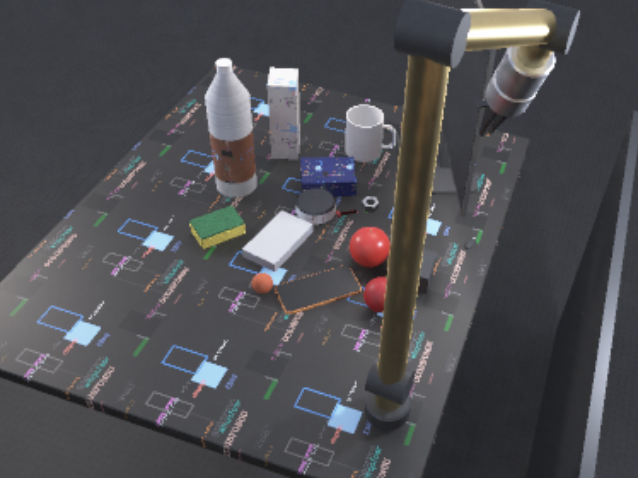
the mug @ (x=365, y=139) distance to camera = 1.67 m
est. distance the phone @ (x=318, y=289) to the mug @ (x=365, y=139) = 0.42 m
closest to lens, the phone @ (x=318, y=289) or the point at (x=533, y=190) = the phone @ (x=318, y=289)
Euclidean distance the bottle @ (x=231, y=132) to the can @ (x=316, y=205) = 0.23 m
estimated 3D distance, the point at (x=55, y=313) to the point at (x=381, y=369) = 0.64 m
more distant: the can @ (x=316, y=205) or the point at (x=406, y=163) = the can @ (x=316, y=205)
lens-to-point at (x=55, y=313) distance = 1.41 m
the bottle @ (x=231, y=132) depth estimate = 1.51 m
